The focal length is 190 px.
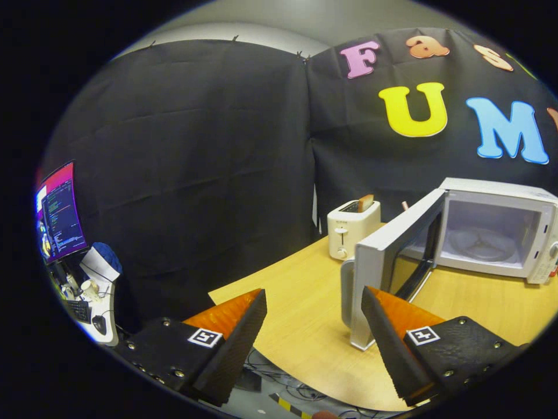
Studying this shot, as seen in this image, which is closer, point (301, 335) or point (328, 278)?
point (301, 335)

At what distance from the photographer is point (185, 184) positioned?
0.701 meters

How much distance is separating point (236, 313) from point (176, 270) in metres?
0.760

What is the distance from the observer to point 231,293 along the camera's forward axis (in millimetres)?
466

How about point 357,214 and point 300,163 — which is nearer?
point 357,214

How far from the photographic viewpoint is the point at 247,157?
83.7 centimetres

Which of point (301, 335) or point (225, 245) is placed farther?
point (225, 245)

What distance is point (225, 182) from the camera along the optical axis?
79.6 cm

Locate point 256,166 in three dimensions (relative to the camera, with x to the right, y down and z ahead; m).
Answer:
(-0.112, -0.230, 0.866)

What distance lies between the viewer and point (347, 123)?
85.3 cm

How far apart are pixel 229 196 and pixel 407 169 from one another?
0.785m

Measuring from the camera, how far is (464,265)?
279mm

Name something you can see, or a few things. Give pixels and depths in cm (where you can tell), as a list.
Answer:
- round glass plate (484, 244)
- white microwave (519, 232)
- small white toaster (352, 230): 48.0 cm
- big wooden table (299, 326): 31.4 cm

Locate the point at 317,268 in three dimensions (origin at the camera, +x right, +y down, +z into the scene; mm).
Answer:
(109, 199, 526)

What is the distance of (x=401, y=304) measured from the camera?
0.093m

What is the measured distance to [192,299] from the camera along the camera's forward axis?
73.1 centimetres

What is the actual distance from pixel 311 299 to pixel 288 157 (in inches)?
31.16

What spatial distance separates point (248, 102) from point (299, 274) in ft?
2.878
